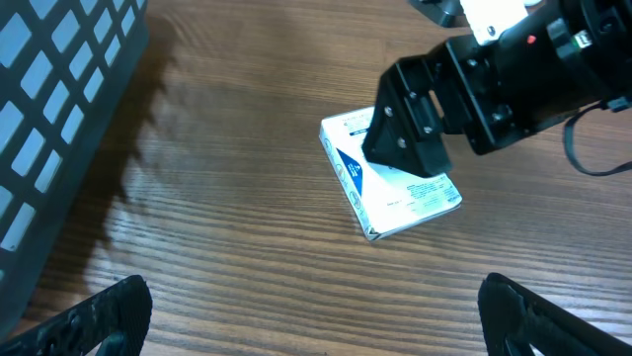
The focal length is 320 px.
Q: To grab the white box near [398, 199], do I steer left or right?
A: right
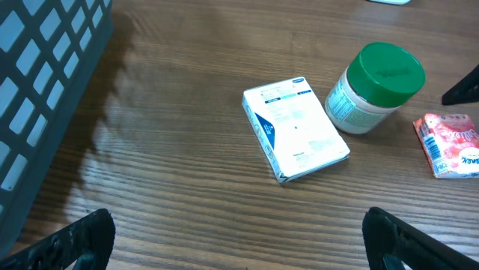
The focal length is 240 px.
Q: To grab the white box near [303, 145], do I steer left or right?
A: right
